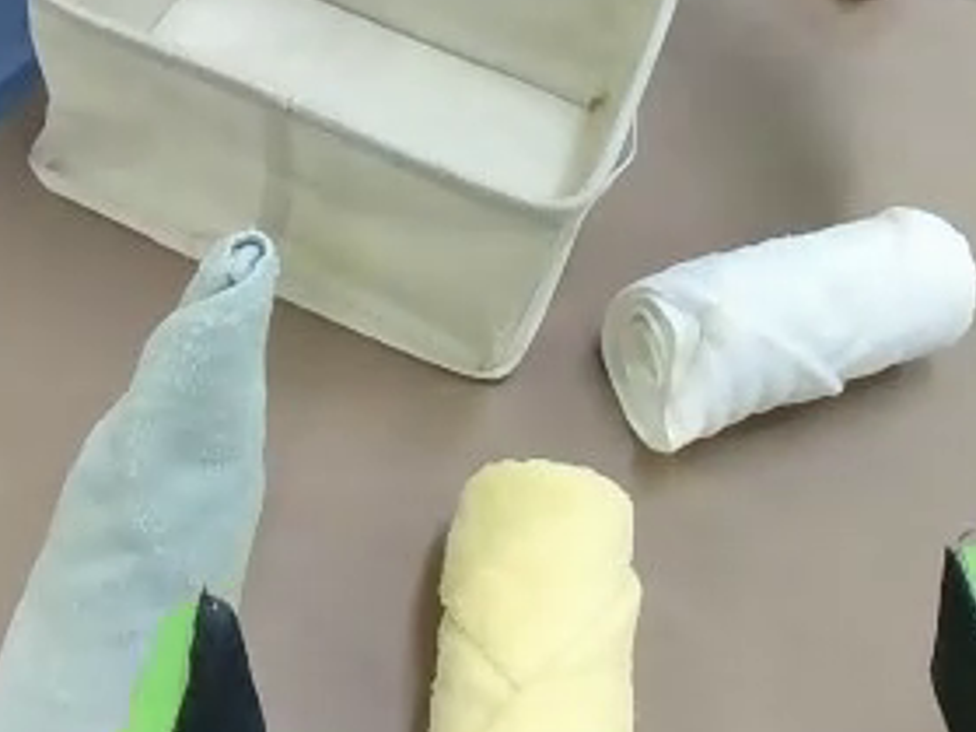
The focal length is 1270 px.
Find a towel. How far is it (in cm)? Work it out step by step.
Position in the image: (725, 337)
Edges: (765, 242), (820, 397)
Apparent span = √((820 − 765)² + (397 − 242)²) = 164 px
Actual span ≈ 8.4 cm
Distance = focal length × actual span ÷ apparent span = 1270 × 8.4 ÷ 164 = 65.0 cm
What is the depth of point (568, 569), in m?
0.506
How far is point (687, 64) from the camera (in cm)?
82.1
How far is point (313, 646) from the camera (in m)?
0.534
